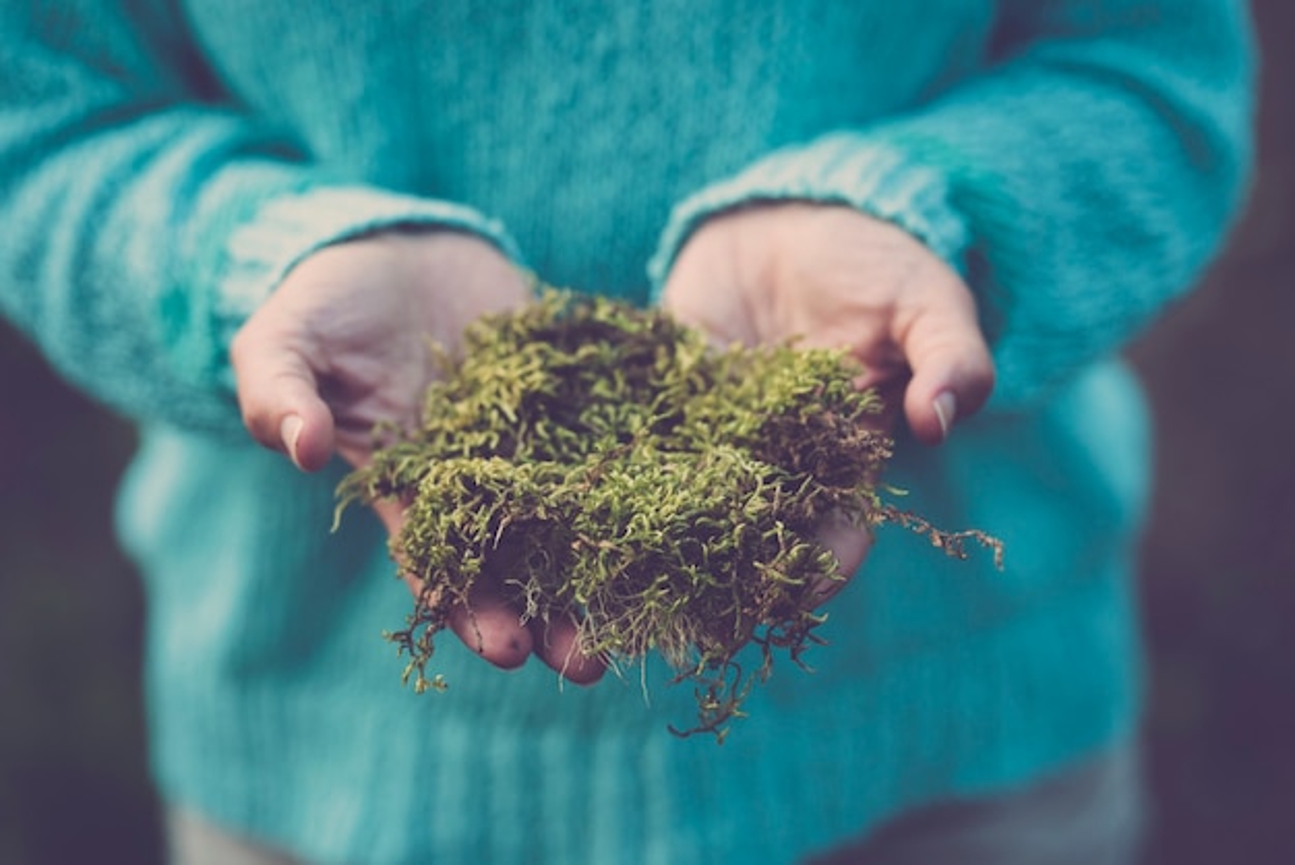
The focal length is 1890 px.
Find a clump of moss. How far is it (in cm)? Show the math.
Location: (631, 489)
Edge pixels: (358, 470), (985, 539)
Size in pixels = √((985 - 358)² + (539 - 470)²) = 631 px
Actual size ≈ 18.0 cm
Depth = focal length × actual size / size in pixels = 1890 × 18.0 / 631 = 53.9 cm
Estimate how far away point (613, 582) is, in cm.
52.4
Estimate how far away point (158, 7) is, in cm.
64.3
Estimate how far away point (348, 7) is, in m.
0.61
